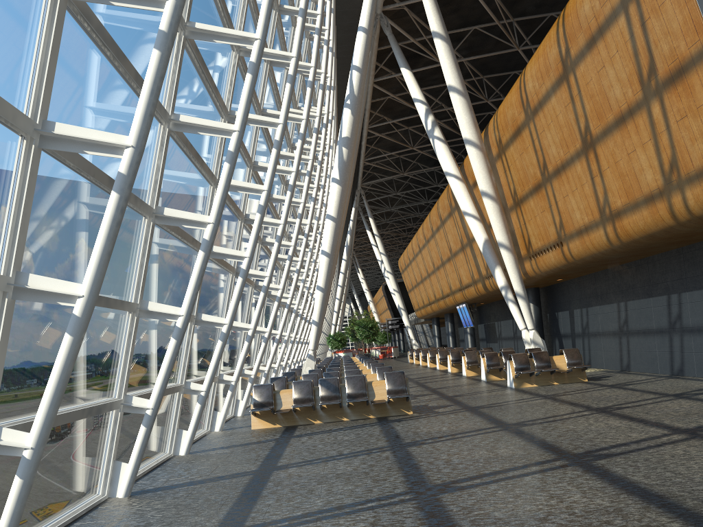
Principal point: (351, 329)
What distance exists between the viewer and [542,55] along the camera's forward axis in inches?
547

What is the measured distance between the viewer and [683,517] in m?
4.46

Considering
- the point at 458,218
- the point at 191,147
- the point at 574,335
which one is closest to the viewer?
the point at 191,147

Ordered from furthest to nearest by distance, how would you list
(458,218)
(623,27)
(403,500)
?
(458,218) > (623,27) > (403,500)

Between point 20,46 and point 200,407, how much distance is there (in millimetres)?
6388

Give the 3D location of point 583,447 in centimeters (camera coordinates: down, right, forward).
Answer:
(143, 280, 729)

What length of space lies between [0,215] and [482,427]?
7.39 m

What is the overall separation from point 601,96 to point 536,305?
39.6 ft

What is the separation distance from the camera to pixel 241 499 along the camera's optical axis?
6.33m

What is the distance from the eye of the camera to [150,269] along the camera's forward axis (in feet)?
24.5

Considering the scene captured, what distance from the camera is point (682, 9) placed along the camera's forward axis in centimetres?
909

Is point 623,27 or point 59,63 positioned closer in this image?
point 59,63

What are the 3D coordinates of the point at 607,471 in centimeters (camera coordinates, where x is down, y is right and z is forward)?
(142, 256, 605)

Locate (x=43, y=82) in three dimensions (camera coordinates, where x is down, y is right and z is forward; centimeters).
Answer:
(-179, -223, 439)

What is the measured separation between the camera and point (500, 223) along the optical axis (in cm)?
1931

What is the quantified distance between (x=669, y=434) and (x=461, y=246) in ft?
65.8

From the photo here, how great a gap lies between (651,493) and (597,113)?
9567 millimetres

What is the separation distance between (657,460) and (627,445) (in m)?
0.90

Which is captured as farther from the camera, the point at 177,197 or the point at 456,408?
the point at 456,408

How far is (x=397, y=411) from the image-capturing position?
12.2 m

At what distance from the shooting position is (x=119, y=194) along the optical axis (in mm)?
4327

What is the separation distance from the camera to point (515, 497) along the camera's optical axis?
17.8 feet

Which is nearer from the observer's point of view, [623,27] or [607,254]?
[623,27]
